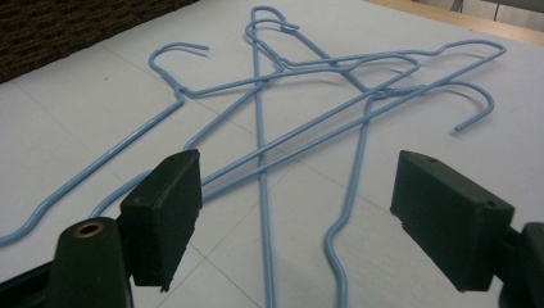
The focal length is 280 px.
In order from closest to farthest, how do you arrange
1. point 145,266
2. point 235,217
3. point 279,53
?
1. point 145,266
2. point 235,217
3. point 279,53

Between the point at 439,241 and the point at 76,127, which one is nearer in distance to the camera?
the point at 439,241

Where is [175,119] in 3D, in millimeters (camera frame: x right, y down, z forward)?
(-82, -29, 237)

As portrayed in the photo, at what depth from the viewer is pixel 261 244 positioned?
0.541ft

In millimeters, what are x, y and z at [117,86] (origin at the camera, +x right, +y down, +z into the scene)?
(-149, -65, 268)

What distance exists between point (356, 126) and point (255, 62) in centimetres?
12.9

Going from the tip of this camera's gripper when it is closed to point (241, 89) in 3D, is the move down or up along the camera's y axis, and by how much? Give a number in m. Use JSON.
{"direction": "up", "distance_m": 0.067}

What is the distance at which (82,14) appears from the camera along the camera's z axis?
0.298 m

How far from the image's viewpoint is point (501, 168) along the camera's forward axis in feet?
0.654

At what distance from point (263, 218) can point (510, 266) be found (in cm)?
12.8

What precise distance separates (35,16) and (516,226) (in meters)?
0.430

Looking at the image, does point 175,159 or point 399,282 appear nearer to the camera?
point 175,159

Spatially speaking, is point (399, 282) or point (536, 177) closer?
point (399, 282)

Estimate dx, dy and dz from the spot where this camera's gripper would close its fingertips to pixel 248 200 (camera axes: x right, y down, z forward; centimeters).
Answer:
(-2.4, 2.5, 7.2)

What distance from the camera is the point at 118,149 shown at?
215mm

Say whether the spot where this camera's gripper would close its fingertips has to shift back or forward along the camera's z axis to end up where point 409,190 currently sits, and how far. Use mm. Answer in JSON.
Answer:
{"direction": "back", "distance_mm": 24}

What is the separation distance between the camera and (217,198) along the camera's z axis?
0.612 feet

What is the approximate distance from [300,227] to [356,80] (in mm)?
164

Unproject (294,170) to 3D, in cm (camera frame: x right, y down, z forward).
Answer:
(1.7, 1.2, 20.1)

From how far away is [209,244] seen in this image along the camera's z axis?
165 mm

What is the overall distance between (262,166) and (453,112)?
174mm

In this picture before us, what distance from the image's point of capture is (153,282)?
0.070 meters

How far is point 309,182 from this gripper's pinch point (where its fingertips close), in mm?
84

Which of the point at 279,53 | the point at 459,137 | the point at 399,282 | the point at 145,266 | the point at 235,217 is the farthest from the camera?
the point at 279,53

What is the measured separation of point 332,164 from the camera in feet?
0.669

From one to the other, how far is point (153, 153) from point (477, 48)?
1.164 feet

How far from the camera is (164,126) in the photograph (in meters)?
0.232
